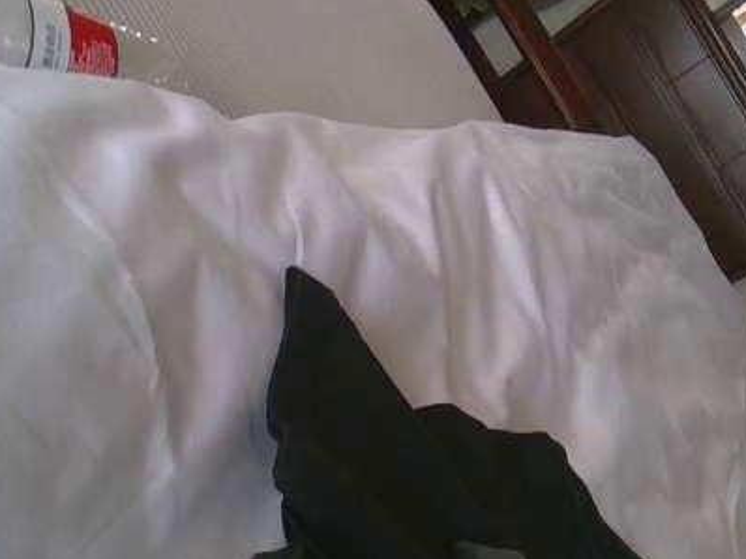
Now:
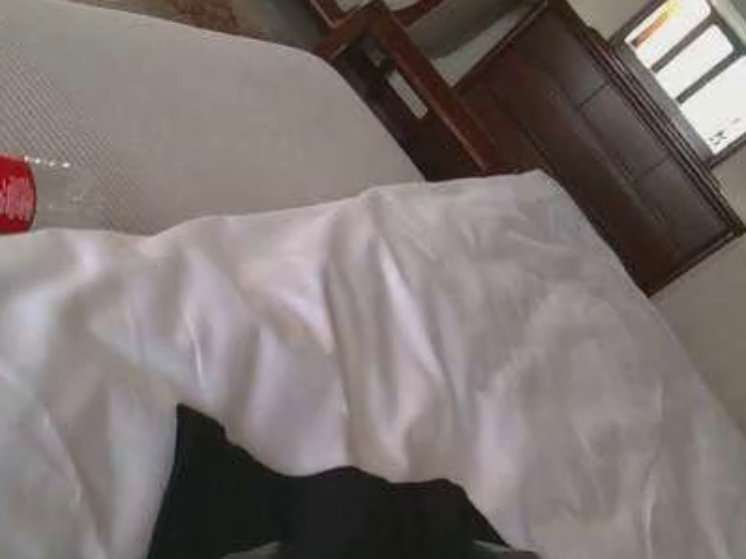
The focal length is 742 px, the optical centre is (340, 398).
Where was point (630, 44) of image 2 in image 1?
[737, 19]
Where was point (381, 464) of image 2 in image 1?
[478, 408]
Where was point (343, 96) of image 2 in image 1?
[437, 32]
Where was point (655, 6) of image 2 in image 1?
out of view
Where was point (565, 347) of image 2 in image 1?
[656, 320]
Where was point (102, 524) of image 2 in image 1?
[177, 421]
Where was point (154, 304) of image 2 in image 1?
[254, 180]
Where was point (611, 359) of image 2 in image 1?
[700, 340]
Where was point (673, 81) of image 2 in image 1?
out of view
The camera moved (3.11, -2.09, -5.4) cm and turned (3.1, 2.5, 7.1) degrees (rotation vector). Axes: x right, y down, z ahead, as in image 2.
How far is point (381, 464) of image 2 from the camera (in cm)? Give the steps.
Match in image 1: (478, 408)
Lens distortion: small
Without the rotation = (478, 408) rotated by (-3.1, -2.5, -7.1) degrees = (448, 433)
Disparity in x = 448 − 381 = 67 px
Pixels from centre = 448 − 340 = 108 px
Depth = (focal length × move right − pixels from centre × move ahead) ÷ disparity = (742 × 3.11 − 108 × (-5.4)) ÷ 67 = (2307.62 − (-583.2)) ÷ 67 = 2890.82 ÷ 67 = 43.1 cm
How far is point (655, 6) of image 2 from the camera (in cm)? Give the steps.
Match in image 1: out of view, so can't triangulate
Depth ≈ 296.9 cm
